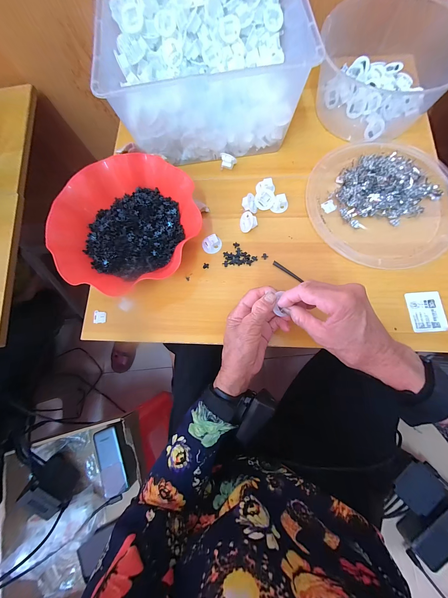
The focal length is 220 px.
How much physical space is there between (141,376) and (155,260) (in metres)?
0.55

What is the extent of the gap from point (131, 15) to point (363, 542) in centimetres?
76.7

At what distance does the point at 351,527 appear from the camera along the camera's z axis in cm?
27.2

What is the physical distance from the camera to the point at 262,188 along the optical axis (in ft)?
1.25

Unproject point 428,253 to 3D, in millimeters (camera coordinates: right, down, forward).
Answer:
(320, -72, 349)

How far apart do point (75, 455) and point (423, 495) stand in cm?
68.3

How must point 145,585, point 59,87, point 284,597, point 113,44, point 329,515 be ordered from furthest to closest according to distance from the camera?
point 59,87, point 113,44, point 329,515, point 145,585, point 284,597

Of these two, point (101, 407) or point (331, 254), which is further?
point (101, 407)

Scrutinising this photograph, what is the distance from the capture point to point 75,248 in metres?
0.34

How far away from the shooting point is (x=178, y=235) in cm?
35.6

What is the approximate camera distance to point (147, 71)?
350mm

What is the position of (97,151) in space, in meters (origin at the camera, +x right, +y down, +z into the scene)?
(-0.358, -0.417, 0.631)

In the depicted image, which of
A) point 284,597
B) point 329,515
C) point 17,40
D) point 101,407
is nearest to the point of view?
point 284,597

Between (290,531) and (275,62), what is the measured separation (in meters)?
0.65

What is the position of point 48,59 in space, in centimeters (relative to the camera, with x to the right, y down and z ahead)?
(-34.9, -47.5, 44.4)

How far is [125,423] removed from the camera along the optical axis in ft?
1.48

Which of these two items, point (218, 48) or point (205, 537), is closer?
point (205, 537)

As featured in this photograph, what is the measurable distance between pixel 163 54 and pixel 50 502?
30.74 inches

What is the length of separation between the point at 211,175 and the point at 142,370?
2.133 ft

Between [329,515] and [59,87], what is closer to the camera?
[329,515]

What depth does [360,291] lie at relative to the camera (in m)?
0.23

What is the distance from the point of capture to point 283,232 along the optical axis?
0.38 metres

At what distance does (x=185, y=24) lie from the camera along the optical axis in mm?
338
